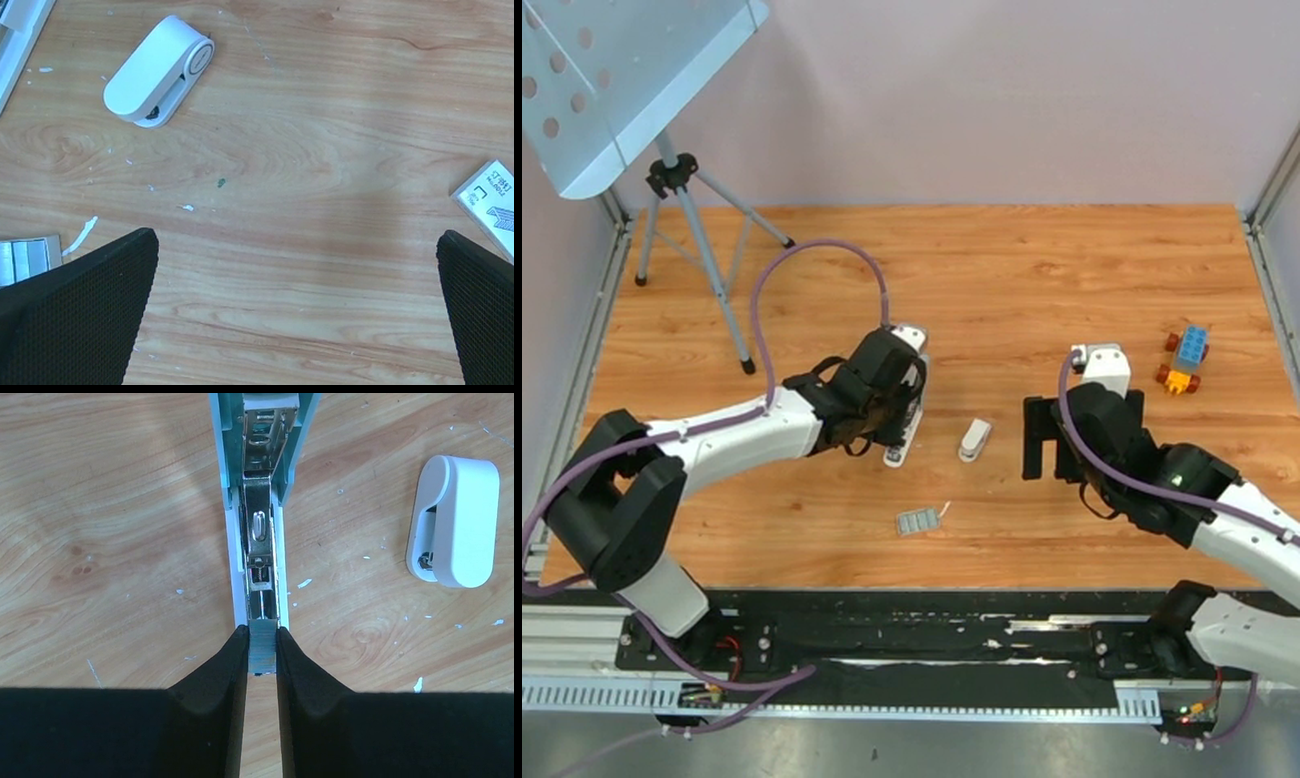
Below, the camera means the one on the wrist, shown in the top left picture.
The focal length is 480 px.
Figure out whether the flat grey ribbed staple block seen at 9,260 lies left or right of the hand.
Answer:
That's left.
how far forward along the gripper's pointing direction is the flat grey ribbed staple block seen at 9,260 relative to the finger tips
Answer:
7 centimetres in the pointing direction.
